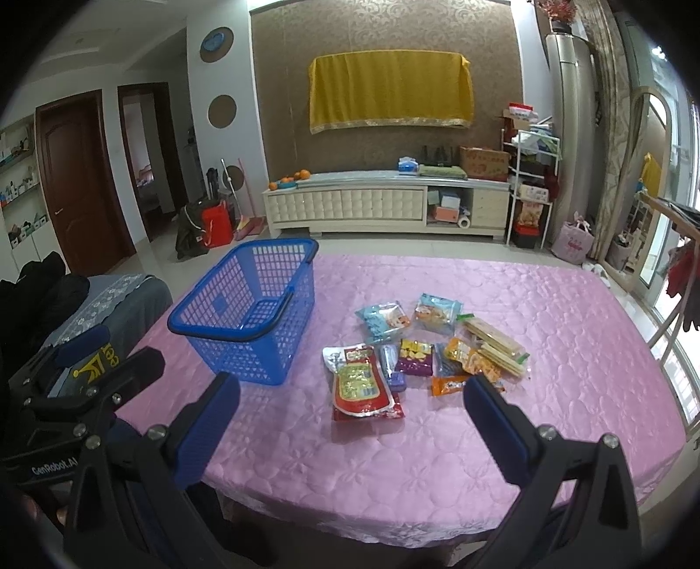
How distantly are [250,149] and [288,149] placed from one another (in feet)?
1.048

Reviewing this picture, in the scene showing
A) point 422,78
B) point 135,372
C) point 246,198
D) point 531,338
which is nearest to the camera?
point 135,372

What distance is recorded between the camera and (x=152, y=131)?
7.591ft

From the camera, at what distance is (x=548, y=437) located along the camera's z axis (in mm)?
58

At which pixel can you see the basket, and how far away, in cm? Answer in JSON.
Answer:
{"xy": [250, 315], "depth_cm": 50.5}

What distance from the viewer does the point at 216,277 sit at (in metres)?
0.420

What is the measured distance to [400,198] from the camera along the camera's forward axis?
1.600 meters

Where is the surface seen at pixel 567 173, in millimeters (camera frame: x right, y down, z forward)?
(1393, -795, 1175)

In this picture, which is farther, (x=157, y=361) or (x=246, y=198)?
(x=246, y=198)

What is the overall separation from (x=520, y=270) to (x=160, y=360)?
696 millimetres

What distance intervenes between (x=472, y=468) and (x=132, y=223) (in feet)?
10.818

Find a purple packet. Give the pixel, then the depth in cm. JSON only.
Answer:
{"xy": [414, 357], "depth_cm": 36.9}

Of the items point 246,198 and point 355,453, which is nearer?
point 355,453

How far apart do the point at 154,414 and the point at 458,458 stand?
44.4 centimetres

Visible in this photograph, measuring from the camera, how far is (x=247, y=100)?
60.87 inches

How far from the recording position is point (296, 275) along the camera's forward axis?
1.236 feet

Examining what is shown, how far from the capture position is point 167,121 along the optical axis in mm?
2246

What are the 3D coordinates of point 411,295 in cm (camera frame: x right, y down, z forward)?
(11.9, -0.3, 52.5)

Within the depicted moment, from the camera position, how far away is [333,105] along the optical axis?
4.925 ft
